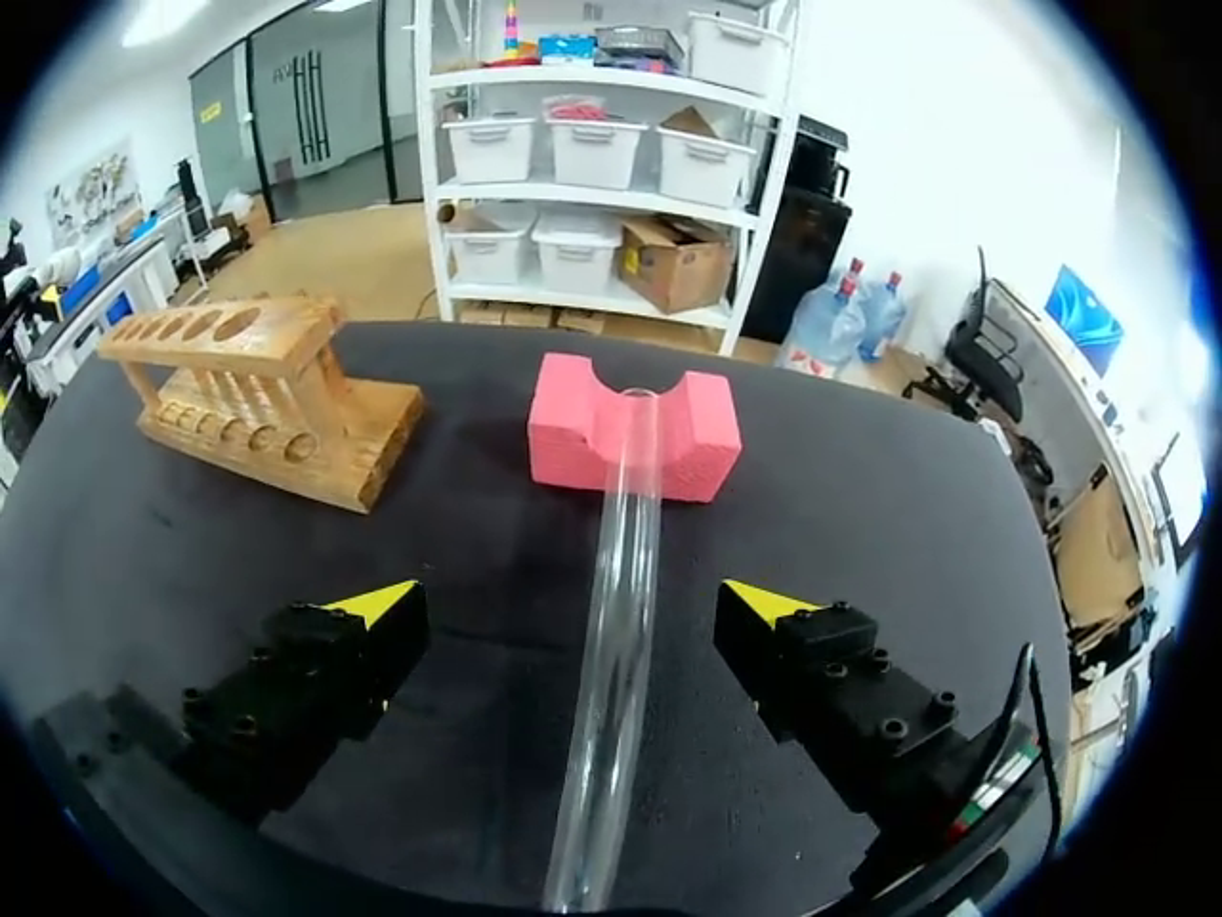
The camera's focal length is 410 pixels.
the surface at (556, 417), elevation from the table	3.6 centimeters
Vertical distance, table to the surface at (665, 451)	2.6 centimeters
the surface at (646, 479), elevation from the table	2.6 centimeters
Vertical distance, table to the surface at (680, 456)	2.8 centimeters
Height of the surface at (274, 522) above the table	0.0 centimeters
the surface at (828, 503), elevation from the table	0.0 centimeters
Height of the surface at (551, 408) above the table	3.6 centimeters
